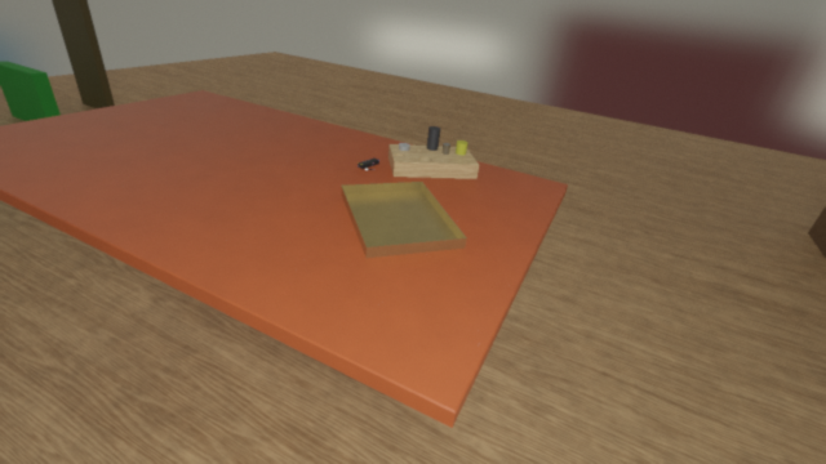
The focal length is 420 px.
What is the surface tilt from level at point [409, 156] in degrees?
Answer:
2°.
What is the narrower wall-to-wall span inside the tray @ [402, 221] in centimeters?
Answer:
18 cm.
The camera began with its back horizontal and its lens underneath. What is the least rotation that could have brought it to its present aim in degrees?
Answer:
60°.
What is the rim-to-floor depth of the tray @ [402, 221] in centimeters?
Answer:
2 cm.
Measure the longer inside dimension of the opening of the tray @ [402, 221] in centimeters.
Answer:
24 cm.
